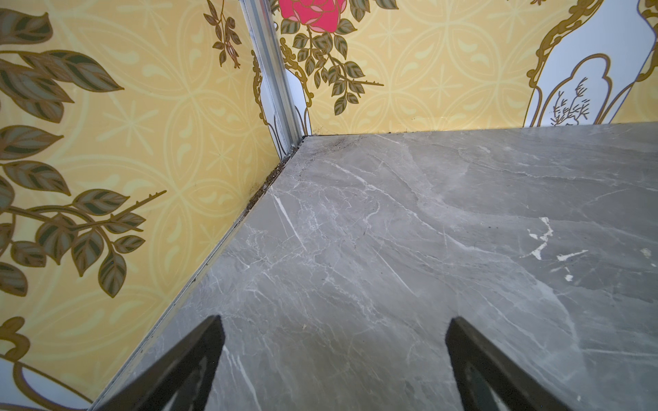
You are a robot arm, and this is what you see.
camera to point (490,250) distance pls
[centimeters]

About 23.3 cm

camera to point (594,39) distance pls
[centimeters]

About 33.8 cm

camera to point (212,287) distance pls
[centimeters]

About 26.0 cm

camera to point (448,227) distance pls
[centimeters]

About 26.6 cm

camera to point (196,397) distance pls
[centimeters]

About 8.3 cm

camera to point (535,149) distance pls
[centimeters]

About 34.4 cm

